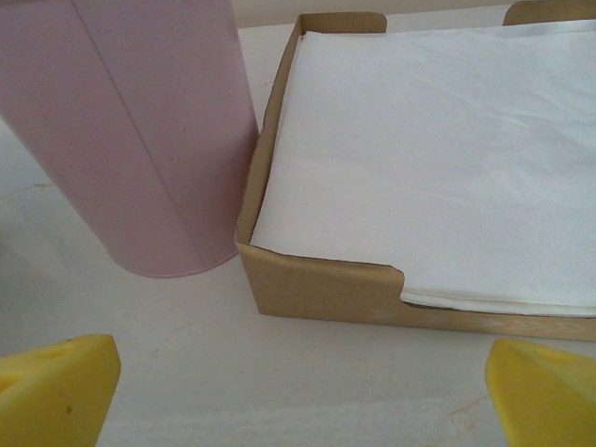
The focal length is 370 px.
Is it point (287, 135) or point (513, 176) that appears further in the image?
point (287, 135)

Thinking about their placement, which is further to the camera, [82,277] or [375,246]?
[82,277]

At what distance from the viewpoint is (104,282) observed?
196 millimetres

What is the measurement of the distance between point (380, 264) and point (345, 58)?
0.530 feet

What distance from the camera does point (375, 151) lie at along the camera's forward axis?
178 mm

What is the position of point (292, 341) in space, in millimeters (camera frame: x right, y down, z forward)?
(-3, 53, 167)

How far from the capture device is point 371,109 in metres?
0.20

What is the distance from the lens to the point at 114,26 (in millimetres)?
104

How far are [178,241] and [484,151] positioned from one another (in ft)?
0.50

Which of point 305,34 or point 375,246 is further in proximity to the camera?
point 305,34

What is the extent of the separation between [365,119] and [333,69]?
0.06 meters

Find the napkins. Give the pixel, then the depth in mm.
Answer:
(441, 157), 174 mm

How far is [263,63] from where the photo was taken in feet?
1.10

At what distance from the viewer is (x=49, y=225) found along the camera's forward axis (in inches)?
8.94

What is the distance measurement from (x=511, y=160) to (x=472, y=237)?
52mm

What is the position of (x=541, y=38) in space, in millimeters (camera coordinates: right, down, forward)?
(157, -119, 236)

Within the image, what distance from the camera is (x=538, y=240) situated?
14.3 centimetres

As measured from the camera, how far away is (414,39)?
0.25 metres

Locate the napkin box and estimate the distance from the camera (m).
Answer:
(317,279), 0.137 m
